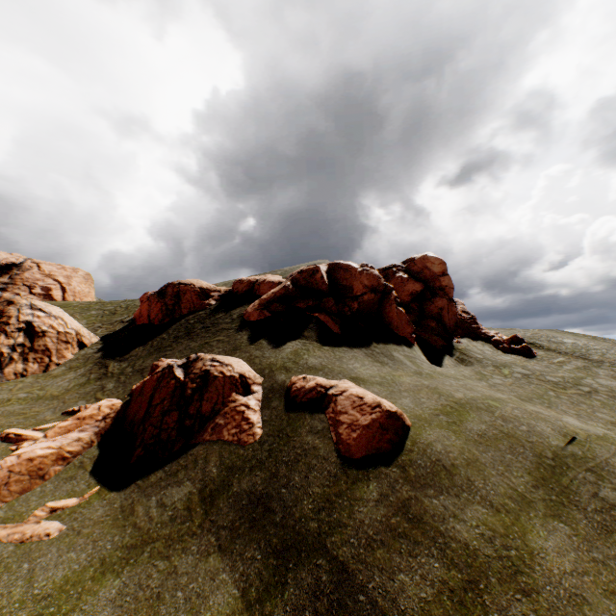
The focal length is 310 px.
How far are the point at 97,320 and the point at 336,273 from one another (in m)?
24.2

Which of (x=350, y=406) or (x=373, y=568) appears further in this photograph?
(x=350, y=406)

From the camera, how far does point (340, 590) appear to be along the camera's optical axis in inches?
267

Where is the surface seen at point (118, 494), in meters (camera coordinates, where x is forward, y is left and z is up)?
(10.13, 6.22, -6.13)

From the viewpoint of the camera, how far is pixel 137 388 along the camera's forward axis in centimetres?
1439

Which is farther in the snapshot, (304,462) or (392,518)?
(304,462)

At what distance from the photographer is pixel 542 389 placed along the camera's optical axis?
1923 cm

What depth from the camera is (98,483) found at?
416 inches

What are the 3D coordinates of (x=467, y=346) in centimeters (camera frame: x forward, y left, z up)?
(2547, -1317, -322)

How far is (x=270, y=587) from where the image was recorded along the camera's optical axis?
711 centimetres

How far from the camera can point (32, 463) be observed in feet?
35.1

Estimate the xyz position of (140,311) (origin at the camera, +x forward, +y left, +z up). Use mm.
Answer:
(26016, 14187, -285)

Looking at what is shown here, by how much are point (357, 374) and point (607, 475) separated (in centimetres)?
905

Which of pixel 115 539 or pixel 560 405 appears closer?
pixel 115 539

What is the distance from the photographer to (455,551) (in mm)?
7316

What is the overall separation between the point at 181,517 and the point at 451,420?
984cm

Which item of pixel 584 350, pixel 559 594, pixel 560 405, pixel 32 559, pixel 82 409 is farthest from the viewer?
pixel 584 350

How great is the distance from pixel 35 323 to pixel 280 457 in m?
19.8

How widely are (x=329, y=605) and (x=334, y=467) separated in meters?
3.28

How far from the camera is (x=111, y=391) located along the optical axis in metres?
16.8

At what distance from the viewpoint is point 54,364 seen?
2011 cm

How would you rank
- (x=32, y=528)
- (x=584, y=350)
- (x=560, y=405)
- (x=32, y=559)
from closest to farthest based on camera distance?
(x=32, y=559) → (x=32, y=528) → (x=560, y=405) → (x=584, y=350)

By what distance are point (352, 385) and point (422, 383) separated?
4.06 metres
